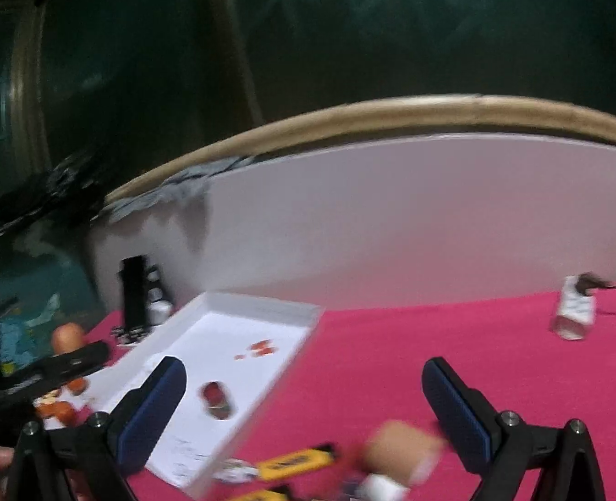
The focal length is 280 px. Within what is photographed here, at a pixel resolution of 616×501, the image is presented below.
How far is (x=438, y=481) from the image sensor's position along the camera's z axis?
0.525ft

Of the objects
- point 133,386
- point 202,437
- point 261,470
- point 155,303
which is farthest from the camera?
point 155,303

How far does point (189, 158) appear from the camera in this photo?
44.6cm

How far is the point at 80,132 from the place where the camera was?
529 mm

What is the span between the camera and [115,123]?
0.521 metres

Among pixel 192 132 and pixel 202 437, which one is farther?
pixel 192 132

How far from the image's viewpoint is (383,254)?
39.8cm

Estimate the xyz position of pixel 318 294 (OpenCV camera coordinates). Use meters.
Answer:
(0.017, 0.070, 0.449)

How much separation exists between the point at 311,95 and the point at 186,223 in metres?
0.326

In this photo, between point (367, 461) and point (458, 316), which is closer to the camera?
point (367, 461)

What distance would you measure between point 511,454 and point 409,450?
156 millimetres

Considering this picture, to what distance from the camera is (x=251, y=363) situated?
363 millimetres

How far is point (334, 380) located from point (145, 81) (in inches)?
27.12

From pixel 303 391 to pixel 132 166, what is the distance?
1.956 feet

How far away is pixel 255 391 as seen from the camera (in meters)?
0.314

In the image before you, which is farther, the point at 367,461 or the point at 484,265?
the point at 484,265

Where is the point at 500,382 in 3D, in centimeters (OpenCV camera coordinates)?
(21.6, 14.0, 23.5)

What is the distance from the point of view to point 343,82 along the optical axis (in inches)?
17.88

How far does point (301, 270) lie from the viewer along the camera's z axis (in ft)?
1.446

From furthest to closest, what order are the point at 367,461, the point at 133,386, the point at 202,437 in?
the point at 133,386, the point at 202,437, the point at 367,461

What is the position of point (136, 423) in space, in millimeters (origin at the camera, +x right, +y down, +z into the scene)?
(-52, 51, 62)

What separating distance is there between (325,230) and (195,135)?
1.110ft

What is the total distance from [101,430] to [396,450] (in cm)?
19.8
